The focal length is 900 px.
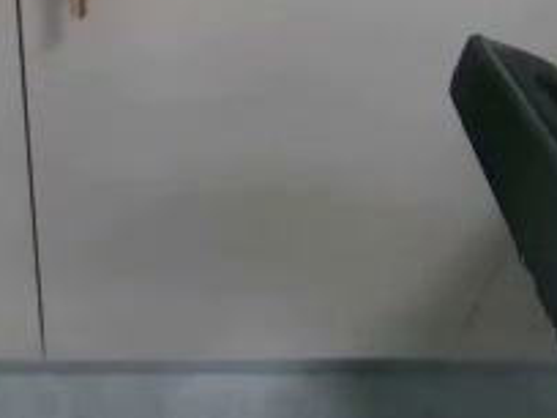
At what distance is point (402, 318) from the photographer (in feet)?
3.061

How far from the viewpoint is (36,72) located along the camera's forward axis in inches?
23.81

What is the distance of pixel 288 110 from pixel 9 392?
0.532 meters

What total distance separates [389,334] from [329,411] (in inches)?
6.08

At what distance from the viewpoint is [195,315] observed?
878 mm

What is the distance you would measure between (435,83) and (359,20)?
89 mm

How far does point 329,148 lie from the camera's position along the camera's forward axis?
0.720m

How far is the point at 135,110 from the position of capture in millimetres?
651

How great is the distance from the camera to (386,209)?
2.604 ft

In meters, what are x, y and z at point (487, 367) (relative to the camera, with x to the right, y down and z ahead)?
(0.227, 0.177, 1.119)

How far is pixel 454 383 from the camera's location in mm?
1101

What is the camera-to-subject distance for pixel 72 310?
0.844 meters

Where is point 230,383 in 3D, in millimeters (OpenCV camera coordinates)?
(-60, 199, 1061)

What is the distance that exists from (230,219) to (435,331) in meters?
0.288

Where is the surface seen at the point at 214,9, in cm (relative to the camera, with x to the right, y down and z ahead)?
(-4.3, -13.3, 59.2)

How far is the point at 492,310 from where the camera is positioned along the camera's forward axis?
0.927 metres

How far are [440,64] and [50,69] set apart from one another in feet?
0.913

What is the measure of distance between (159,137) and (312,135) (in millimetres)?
118
